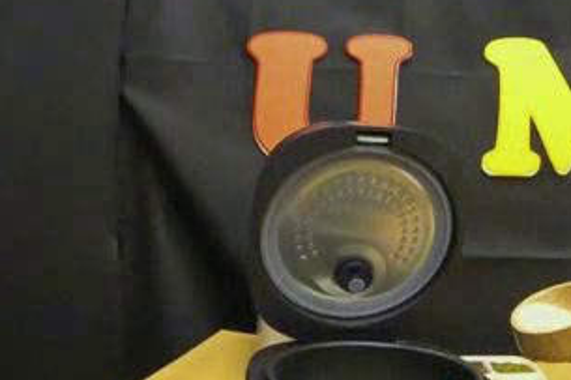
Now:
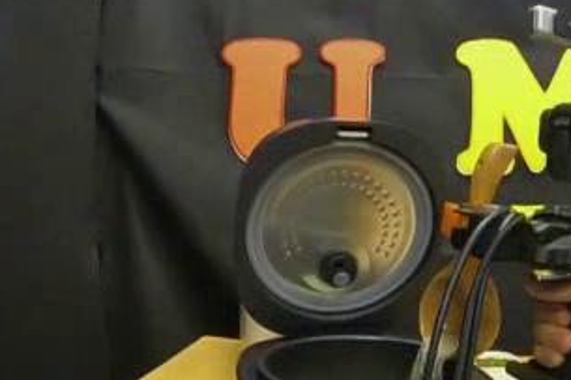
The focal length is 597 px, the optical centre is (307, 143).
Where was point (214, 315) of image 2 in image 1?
[234, 309]
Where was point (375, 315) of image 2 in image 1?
[389, 321]
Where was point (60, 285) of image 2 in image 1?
[80, 276]
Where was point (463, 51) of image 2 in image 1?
[491, 49]
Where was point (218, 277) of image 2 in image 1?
[237, 273]
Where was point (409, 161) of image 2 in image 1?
[429, 167]
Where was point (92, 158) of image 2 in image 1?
[115, 149]
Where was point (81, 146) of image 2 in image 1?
[104, 138]
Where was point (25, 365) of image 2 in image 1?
[41, 355]
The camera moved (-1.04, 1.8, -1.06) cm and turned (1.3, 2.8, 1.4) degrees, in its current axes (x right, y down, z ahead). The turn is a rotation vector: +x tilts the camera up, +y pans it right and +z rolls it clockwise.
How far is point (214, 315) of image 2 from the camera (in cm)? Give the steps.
Same point in image 1: (234, 309)
Lens distortion: too large to triangulate
Depth by eye ≈ 119.4 cm
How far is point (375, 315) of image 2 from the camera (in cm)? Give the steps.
Same point in image 1: (389, 321)
Lens distortion: too large to triangulate
Depth by eye ≈ 59.4 cm
